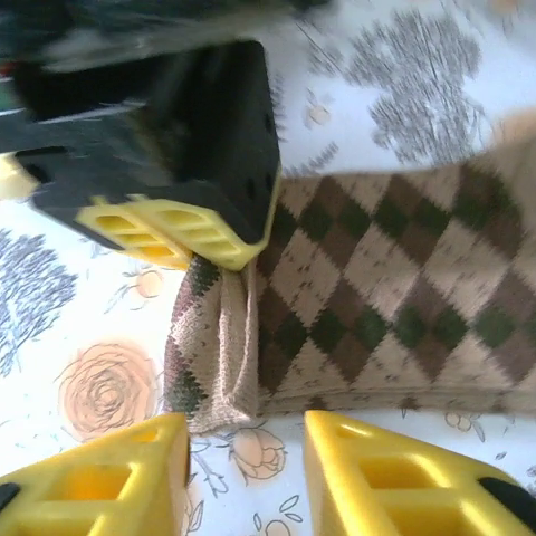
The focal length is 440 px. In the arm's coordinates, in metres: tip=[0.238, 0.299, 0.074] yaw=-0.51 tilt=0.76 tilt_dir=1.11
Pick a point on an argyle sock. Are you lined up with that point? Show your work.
Argyle sock: at (383, 303)
Where the gripper would land, going straight down: (252, 425)
Gap right in the image ≈ 0.047 m
Gap up in the image ≈ 0.040 m
Image right, in the arm's axes = (cos(yaw), sin(yaw)) = (cos(-0.51), sin(-0.51)) = (0.873, -0.488)
Image up, in the arm's axes = (-sin(yaw), cos(yaw)) = (0.488, 0.873)
Move = gap right × image right + gap up × image up = 0.047 × (0.873, -0.488) + 0.040 × (0.488, 0.873) = (0.061, 0.012) m
Goal = tip + move = (0.238, 0.299) + (0.061, 0.012) = (0.299, 0.311) m
Length of the move = √(0.061² + 0.012²) = 0.062 m
Lined up (within 0.02 m)? 0.062 ≥ 0.02, so no
